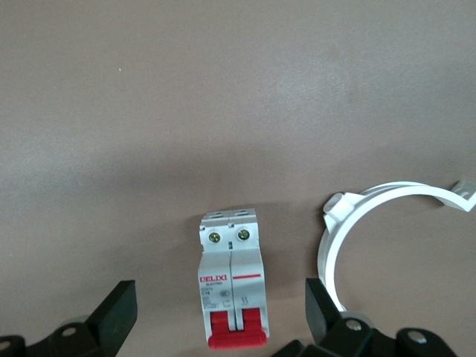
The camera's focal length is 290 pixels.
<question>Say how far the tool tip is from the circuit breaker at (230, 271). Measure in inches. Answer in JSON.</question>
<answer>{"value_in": 0.5}</answer>
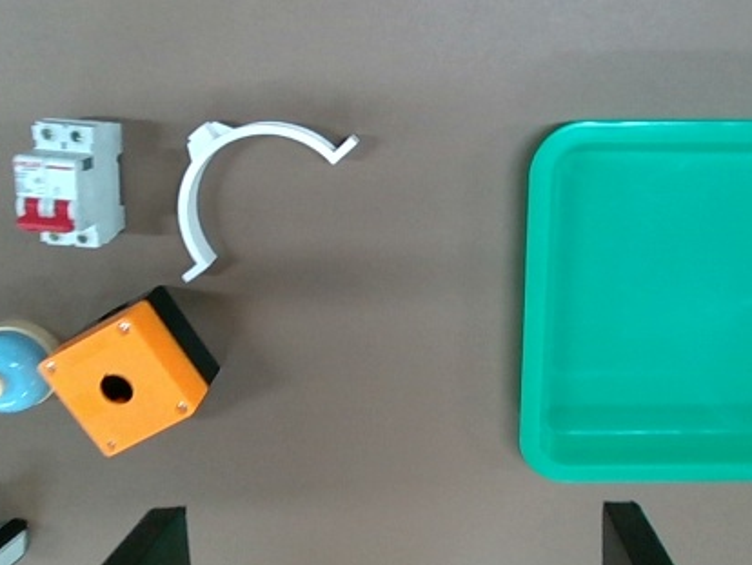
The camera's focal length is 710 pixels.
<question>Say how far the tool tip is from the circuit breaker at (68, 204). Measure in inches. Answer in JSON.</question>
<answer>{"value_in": 13.4}</answer>
